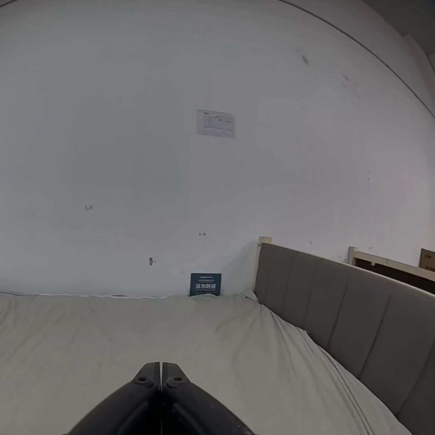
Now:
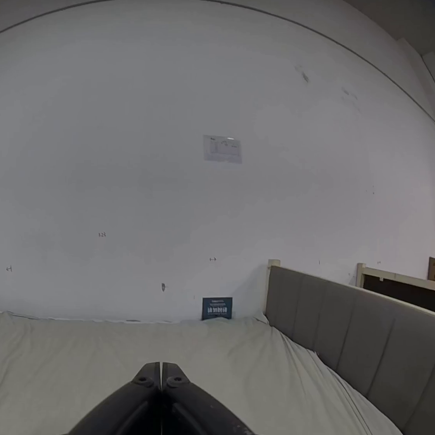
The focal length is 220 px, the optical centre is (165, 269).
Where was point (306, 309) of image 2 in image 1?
[297, 286]
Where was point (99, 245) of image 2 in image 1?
[86, 218]
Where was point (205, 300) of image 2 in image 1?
[193, 276]
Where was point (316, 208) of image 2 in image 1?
[309, 188]
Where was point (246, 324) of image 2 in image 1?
[235, 301]
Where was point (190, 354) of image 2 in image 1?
[177, 330]
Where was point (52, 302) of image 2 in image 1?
[38, 278]
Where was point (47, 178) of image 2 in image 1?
[34, 151]
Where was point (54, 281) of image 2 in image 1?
[39, 256]
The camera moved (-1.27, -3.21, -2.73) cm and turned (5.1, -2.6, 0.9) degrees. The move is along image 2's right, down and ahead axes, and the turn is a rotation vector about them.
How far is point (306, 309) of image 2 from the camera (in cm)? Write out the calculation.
In image 1: (297, 286)
Lens distortion: too large to triangulate
Depth by eye ≈ 74.9 cm
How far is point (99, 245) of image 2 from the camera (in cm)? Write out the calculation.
In image 1: (86, 218)
Lens distortion: too large to triangulate
Depth by eye ≈ 117.3 cm
